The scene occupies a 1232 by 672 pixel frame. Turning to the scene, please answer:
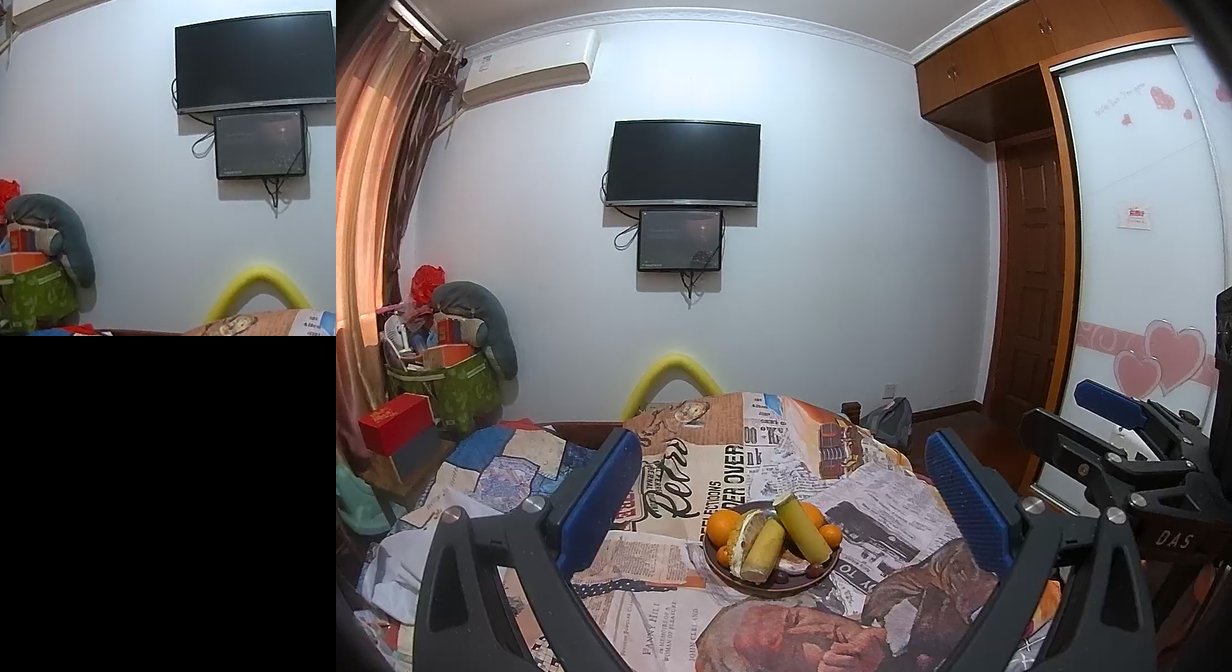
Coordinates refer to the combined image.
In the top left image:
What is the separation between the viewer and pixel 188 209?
1787mm

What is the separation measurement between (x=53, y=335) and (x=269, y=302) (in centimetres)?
97.6

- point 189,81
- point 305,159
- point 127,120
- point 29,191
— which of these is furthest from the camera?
point 29,191

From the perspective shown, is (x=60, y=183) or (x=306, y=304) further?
(x=60, y=183)

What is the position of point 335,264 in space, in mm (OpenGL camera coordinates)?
(740, -418, -1529)

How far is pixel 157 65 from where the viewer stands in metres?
1.87

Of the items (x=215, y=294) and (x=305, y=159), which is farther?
(x=215, y=294)

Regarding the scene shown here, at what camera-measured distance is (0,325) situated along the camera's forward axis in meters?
1.64

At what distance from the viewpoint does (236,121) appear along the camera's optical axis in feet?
5.36

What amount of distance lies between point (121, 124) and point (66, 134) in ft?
1.16

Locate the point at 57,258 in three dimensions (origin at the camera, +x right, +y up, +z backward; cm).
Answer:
(-58.5, -44.1, -189.0)

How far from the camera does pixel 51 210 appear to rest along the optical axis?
74.20 inches

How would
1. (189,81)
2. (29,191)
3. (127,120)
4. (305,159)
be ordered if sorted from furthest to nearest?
1. (29,191)
2. (127,120)
3. (189,81)
4. (305,159)

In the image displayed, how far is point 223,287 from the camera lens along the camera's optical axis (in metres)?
1.71

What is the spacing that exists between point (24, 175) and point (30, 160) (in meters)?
0.09

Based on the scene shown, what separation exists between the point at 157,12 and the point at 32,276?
56.78 inches

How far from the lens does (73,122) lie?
204.4cm

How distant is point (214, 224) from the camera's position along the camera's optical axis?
1.74m

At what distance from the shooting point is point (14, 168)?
7.212ft

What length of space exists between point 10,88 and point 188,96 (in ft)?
4.04

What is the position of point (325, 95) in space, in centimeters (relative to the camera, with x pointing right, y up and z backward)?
(65.1, 32.9, -150.1)

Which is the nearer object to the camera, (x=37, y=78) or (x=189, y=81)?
(x=189, y=81)

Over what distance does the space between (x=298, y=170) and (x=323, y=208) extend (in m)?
0.22
